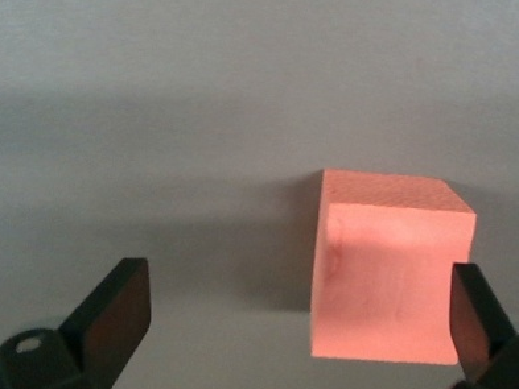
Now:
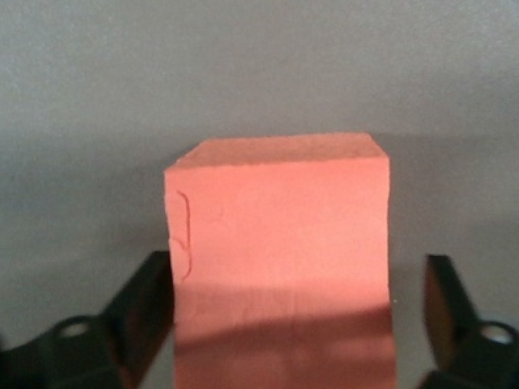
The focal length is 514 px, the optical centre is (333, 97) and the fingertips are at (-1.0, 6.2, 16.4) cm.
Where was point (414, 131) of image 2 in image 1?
[476, 182]
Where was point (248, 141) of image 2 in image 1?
[359, 176]
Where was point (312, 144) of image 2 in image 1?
[408, 187]
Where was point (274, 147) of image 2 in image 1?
[382, 185]
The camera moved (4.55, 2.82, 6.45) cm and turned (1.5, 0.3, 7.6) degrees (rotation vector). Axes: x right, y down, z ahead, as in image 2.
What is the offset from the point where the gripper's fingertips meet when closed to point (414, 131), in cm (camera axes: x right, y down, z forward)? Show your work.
Same point in image 1: (476, 182)
Lens distortion: small
Without the rotation = (476, 182) rotated by (-1.5, -0.3, -7.6) degrees = (485, 176)
Parallax in x = 485 − 414 = 71 px
Pixels from centre = 485 − 333 = 152 px
Depth = (focal length × move right − pixels from centre × move ahead) ÷ parallax = (514 × 4.55 − 152 × 6.45) ÷ 71 = (2338.7 − 980.4) ÷ 71 = 1358.3 ÷ 71 = 19.1 cm
Right of the camera = (x − centre x) × depth ÷ focal length = (414 − 333) × 19.1 ÷ 514 = 3.0 cm
Down from the camera = (y − centre y) × depth ÷ focal length = (131 − 97) × 19.1 ÷ 514 = 1.3 cm
Offset = (right, down, depth) − fingertips = (3.0, 1.3, 19.1) − (-1.0, 6.2, 16.4) = (4.0, -4.9, 2.7) cm
If I closed now, would that point be between the fingertips? no
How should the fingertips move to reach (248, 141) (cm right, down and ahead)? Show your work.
Same point in image 1: (359, 176)
Lens distortion: small
Without the rotation = (359, 176) rotated by (-1.5, -0.3, -7.6) degrees = (368, 186)
Parallax in x = 368 − 248 = 120 px
Pixels from centre = 368 − 333 = 35 px
Depth = (focal length × move right − pixels from centre × move ahead) ÷ parallax = (514 × 4.55 − 35 × 6.45) ÷ 120 = (2338.7 − 225.75) ÷ 120 = 2112.95 ÷ 120 = 17.6 cm
Right of the camera = (x − centre x) × depth ÷ focal length = (248 − 333) × 17.6 ÷ 514 = -2.9 cm
Down from the camera = (y − centre y) × depth ÷ focal length = (141 − 97) × 17.6 ÷ 514 = 1.5 cm
Offset = (right, down, depth) − fingertips = (-2.9, 1.5, 17.6) − (-1.0, 6.2, 16.4) = (-1.9, -4.7, 1.2) cm
If I closed now, would that point be between the fingertips? no
